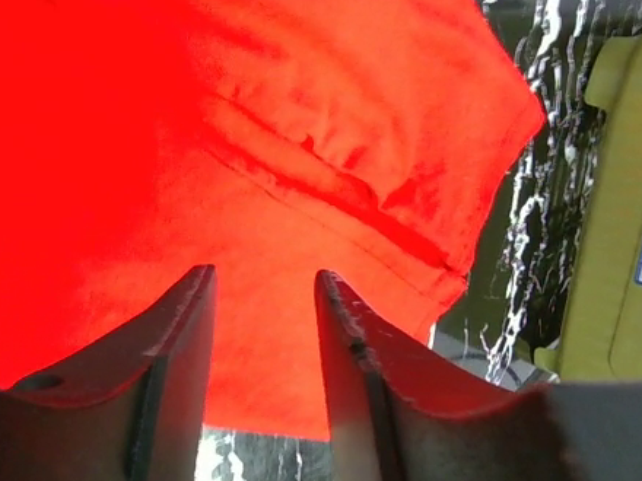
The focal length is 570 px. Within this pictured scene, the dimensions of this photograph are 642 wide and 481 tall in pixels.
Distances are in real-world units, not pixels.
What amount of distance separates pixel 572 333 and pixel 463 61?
0.346 m

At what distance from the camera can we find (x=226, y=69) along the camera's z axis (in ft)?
0.615

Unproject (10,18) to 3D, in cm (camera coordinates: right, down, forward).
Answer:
(-8.0, -5.8, 13.7)

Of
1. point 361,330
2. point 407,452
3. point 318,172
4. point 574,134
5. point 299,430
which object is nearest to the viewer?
point 407,452

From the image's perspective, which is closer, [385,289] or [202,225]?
[202,225]

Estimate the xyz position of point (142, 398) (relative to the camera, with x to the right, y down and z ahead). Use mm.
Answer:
(-23, 21, 73)

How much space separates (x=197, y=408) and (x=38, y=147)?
84 millimetres

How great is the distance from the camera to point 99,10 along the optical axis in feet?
0.501

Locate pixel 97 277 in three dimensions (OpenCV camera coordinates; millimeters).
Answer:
(-72, 12, 178)

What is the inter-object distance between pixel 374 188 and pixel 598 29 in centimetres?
31.1

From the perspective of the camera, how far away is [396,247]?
29.8 cm

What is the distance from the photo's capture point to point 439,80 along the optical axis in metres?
0.282

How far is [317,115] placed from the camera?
8.72 inches

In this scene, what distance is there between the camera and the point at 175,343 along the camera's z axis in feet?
0.309

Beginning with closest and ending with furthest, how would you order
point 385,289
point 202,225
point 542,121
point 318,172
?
point 202,225 → point 318,172 → point 385,289 → point 542,121

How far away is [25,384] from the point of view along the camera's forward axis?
70 mm

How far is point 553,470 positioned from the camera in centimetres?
3.9

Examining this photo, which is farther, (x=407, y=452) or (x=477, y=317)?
(x=477, y=317)

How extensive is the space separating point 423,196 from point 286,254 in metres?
0.097

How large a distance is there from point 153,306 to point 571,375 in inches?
20.88

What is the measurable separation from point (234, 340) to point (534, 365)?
443 mm

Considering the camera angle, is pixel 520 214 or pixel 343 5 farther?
pixel 520 214

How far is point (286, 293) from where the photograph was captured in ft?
0.813
